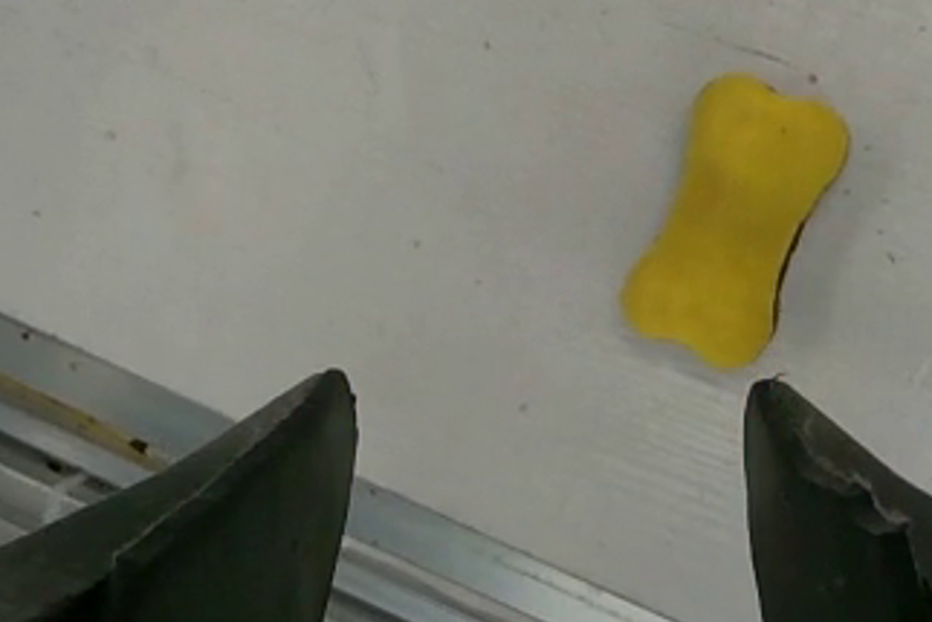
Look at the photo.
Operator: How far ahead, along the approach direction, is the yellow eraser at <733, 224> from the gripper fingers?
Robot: 112 mm.
